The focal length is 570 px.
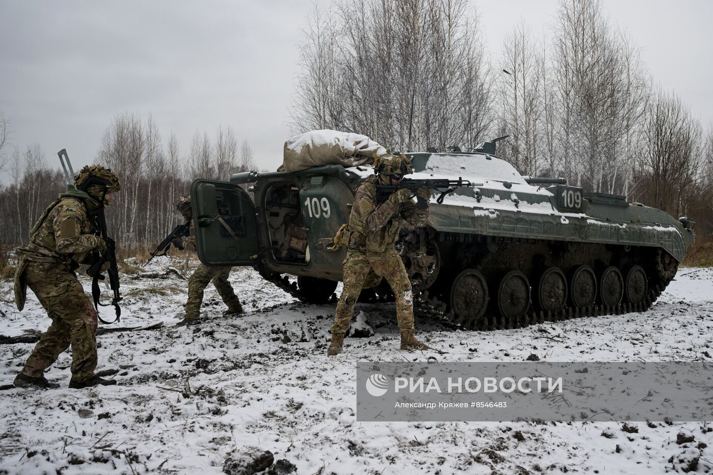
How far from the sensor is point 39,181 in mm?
40094

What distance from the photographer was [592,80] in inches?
866

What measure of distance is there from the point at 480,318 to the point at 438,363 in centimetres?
255

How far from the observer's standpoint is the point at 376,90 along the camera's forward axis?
17656mm

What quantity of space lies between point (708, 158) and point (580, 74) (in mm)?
22977

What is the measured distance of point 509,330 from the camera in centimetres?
711

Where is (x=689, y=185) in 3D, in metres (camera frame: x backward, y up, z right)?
(-30.67, 2.80, 17.96)

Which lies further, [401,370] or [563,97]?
[563,97]

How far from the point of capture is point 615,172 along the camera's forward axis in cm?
2461

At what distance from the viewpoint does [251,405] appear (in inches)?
156

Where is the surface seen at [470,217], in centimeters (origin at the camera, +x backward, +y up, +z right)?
(-662, 23, 132)

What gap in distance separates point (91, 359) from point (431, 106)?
14.0 metres

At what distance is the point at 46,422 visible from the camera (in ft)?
11.8

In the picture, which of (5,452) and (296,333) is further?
(296,333)

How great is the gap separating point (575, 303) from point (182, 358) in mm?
5947

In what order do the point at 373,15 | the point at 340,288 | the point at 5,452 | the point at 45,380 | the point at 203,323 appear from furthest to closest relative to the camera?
the point at 373,15 → the point at 340,288 → the point at 203,323 → the point at 45,380 → the point at 5,452

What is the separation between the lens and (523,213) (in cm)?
729

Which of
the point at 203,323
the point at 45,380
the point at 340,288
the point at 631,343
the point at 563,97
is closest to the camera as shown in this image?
the point at 45,380

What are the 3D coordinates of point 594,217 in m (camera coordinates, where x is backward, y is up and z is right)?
(-8.65, 0.30, 3.61)

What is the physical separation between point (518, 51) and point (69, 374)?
22701 millimetres

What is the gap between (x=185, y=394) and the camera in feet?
13.5

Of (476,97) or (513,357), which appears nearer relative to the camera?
(513,357)

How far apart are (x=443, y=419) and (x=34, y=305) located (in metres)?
7.05
